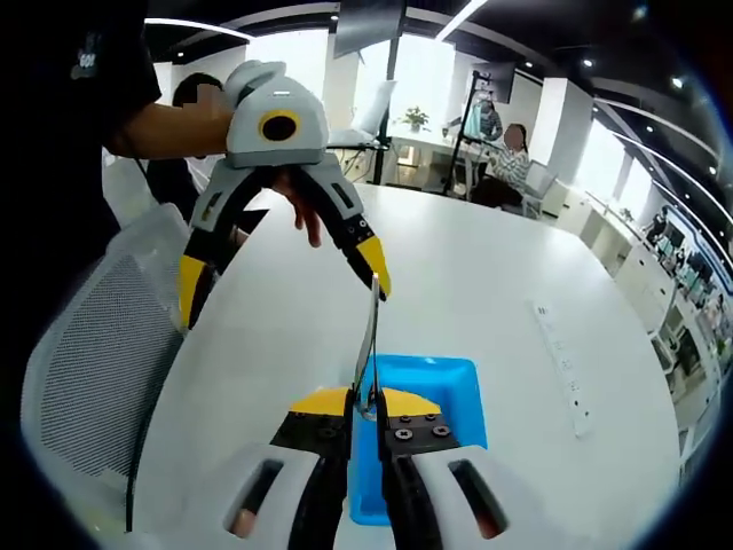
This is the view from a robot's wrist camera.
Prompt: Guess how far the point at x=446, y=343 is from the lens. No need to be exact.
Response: I'd say 0.32m.

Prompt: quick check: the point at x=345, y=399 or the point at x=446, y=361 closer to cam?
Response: The point at x=345, y=399 is closer.

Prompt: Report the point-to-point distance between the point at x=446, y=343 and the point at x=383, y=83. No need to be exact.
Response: It's about 0.86m.

